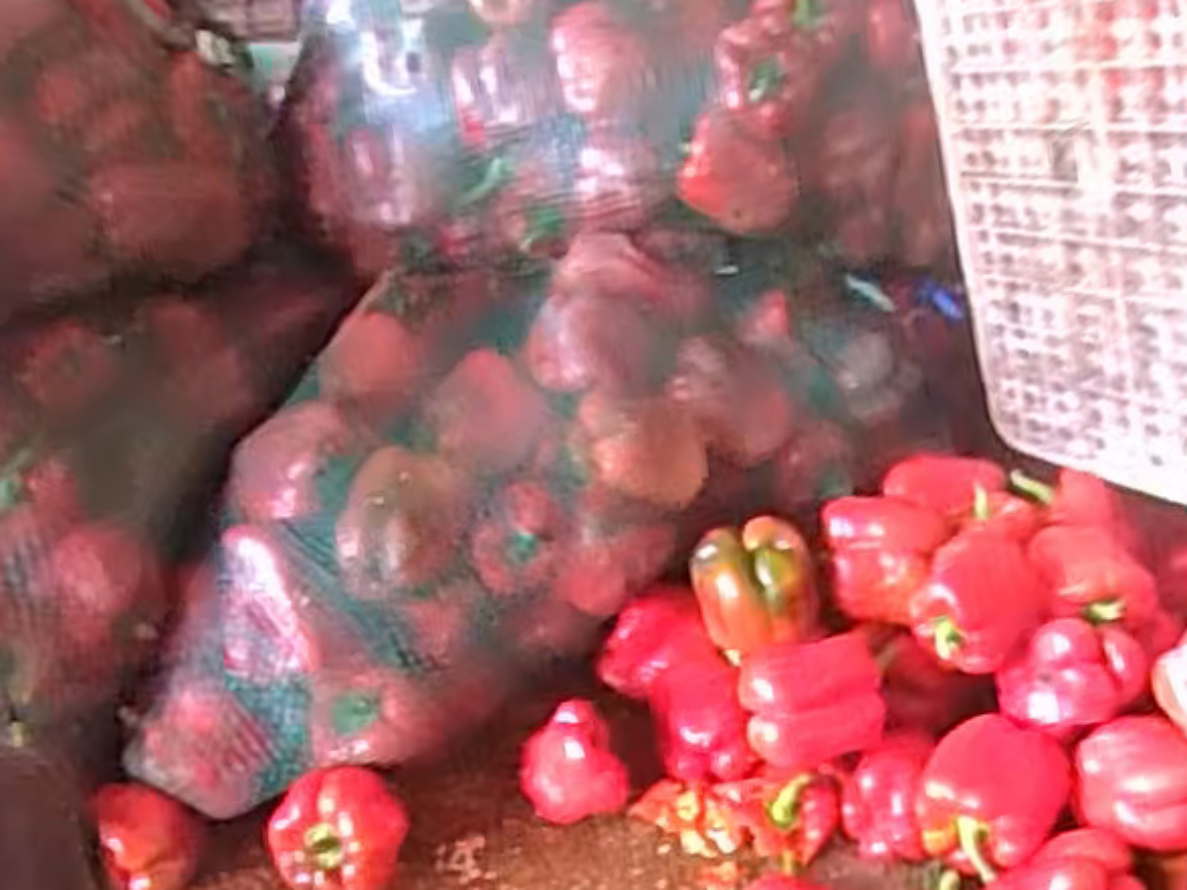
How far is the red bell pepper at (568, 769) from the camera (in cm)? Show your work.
Endpoints: (576, 698), (576, 825)
Physical span: about 9.8 cm
Apparent span = 825 - 698 = 127 px
Focal length: about 1320 px
Distance from the camera = focal length * physical span / apparent span = 1320 * 9.8 / 127 = 101.9 cm
